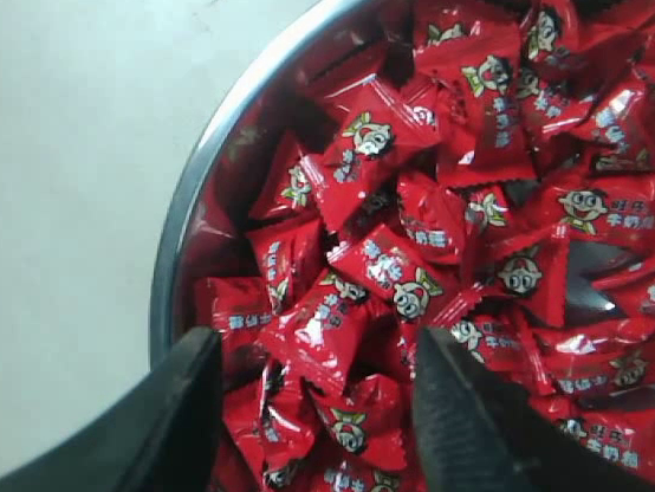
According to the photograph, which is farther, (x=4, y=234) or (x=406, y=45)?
(x=4, y=234)

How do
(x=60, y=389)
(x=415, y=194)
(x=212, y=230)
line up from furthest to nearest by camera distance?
(x=60, y=389)
(x=212, y=230)
(x=415, y=194)

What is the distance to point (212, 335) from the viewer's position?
0.364 ft

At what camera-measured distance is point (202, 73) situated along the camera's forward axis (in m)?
0.22

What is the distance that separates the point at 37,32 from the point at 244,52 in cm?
9.2

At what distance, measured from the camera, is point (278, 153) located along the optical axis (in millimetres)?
192

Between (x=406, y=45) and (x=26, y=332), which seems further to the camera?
(x=26, y=332)

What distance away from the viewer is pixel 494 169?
0.568 ft

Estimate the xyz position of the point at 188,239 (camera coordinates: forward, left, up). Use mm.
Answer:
(185, 44, 2)

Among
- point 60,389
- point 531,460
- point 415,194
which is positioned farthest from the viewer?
point 60,389

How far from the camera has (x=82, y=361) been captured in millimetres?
239

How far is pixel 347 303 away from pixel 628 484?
11.4 centimetres

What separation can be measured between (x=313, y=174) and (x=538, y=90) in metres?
0.07

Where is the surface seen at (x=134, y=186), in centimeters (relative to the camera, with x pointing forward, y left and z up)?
(22.9, 7.6, 2.4)

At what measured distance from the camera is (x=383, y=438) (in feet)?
0.59

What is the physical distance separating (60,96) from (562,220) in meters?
0.20

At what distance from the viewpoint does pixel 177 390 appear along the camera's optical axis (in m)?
0.09

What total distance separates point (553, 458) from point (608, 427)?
4.69 inches

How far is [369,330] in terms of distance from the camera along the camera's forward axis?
0.614 feet

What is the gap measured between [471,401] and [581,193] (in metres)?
0.11

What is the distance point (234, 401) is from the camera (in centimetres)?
20.1

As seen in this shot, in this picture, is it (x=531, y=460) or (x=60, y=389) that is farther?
(x=60, y=389)

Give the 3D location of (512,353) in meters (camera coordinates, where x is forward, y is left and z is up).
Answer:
(0.180, -0.056, -0.032)
